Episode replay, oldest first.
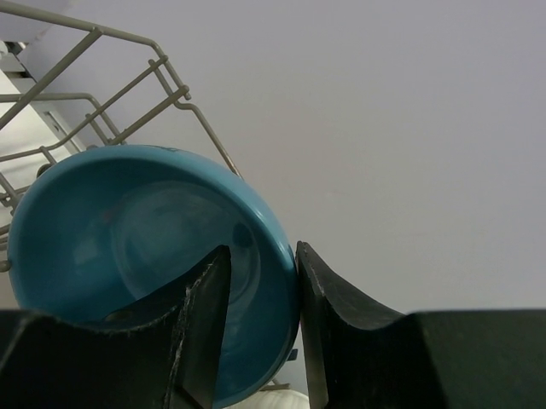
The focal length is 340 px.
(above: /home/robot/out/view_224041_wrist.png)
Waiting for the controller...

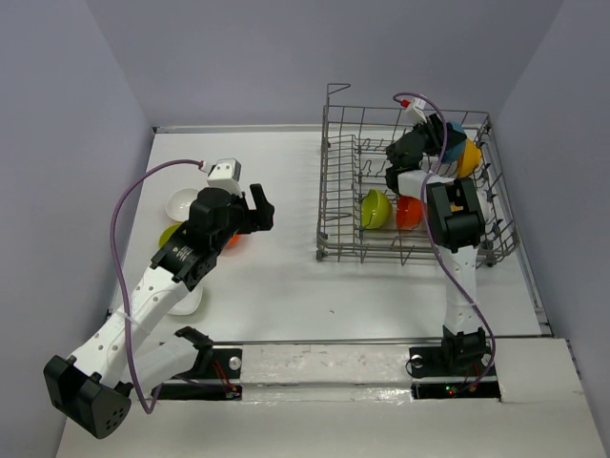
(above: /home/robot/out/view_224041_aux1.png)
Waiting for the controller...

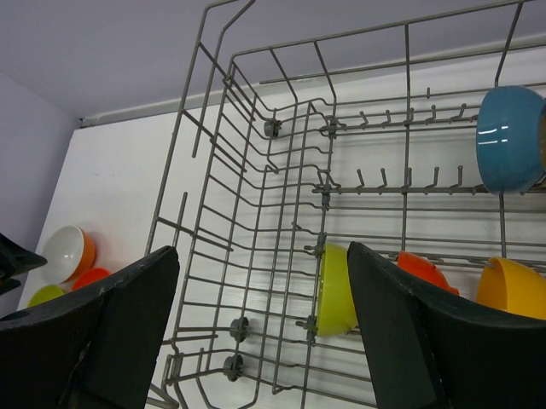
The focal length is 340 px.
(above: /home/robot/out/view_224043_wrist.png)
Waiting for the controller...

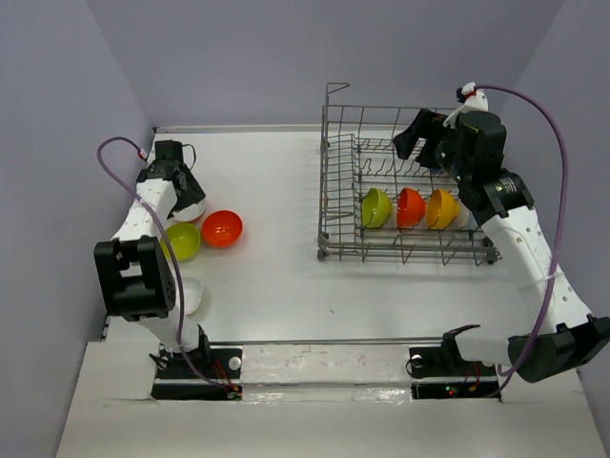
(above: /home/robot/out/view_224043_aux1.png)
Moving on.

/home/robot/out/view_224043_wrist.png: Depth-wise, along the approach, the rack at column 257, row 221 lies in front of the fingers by 0.241 m.
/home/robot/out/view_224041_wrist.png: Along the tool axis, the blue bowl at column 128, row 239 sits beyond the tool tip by 0.014 m.
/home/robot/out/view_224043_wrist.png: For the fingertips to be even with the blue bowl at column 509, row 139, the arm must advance 0.161 m.
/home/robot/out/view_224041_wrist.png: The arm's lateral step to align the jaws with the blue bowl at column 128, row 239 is 0.067 m left.
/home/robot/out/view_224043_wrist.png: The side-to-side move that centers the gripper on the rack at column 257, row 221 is 0.021 m left.
